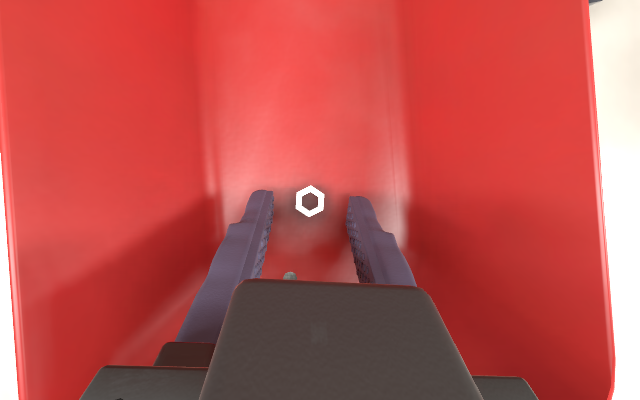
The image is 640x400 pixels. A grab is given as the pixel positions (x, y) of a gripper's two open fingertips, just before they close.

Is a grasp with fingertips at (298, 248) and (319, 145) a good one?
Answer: No

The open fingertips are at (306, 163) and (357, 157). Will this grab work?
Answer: No

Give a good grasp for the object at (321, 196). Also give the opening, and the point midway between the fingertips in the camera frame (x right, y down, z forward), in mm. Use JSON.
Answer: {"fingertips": [[282, 203], [334, 199]], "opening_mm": 31, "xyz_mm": [-7, 1, 184]}

